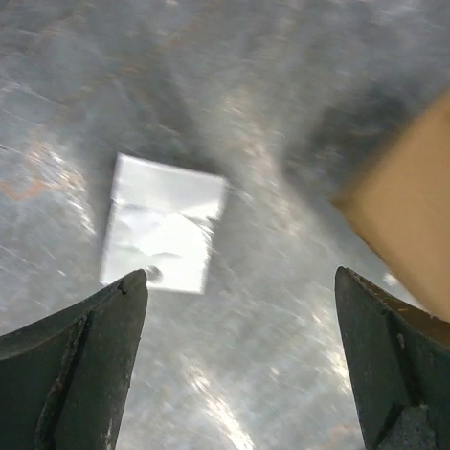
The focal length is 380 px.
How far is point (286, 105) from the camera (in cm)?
19.0
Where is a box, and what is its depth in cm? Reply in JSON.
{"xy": [448, 208], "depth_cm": 20.7}
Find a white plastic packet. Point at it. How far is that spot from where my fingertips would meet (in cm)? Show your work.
Where the fingertips would meet: pixel (239, 279), depth ≈ 14.9 cm
White plastic packet: pixel (168, 208), depth ≈ 18.7 cm
Ahead = object depth − fingertip depth = 18.7 − 14.9 = 3.8 cm
Right of the fingertips ≈ -3.6 cm
Down from the fingertips ≈ -3.1 cm
Straight-line distance = √(ahead² + right² + down²) = √(3.8² + (-3.6)² + (-3.1)²) = 6.1 cm
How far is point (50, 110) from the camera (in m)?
0.164
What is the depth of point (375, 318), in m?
0.103
